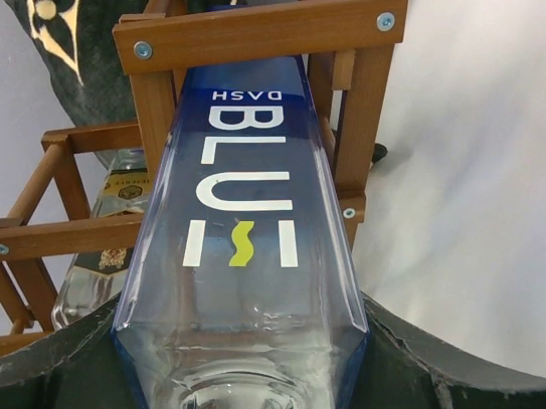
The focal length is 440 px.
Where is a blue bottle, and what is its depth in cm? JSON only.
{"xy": [241, 325], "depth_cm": 9.6}
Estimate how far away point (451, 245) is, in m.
0.290
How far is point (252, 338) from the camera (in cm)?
9.6
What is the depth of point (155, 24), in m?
0.181
